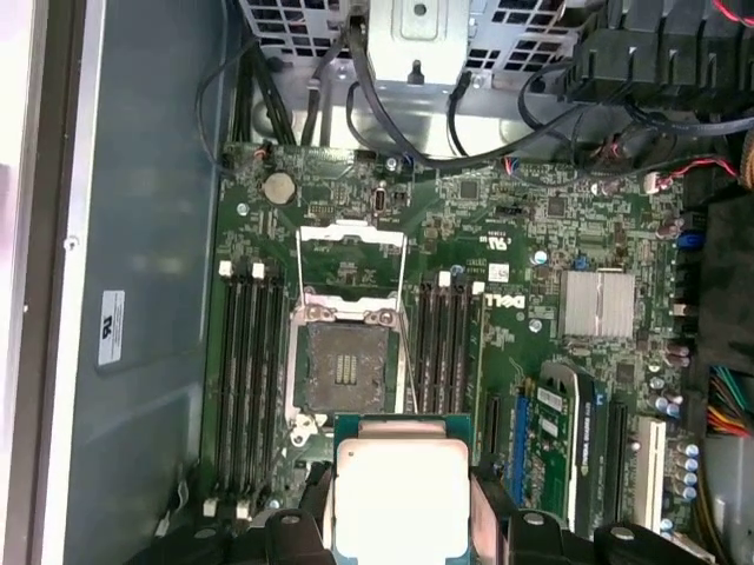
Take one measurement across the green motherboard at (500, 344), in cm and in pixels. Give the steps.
True size: about 29.8 cm
Edge pixels: (209, 327), (664, 354)
Size in pixels = sqrt((664 - 209)^2 + (354 - 327)^2) = 456 px
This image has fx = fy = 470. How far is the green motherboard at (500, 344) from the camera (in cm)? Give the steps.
Depth = focal length * true size / size in pixels = 470 * 29.8 / 456 = 30.7 cm
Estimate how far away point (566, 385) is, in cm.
24.9
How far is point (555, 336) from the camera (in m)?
0.304
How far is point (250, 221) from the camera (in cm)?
30.4
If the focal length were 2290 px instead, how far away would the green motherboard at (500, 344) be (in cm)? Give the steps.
Depth = focal length * true size / size in pixels = 2290 * 29.8 / 456 = 149.7 cm
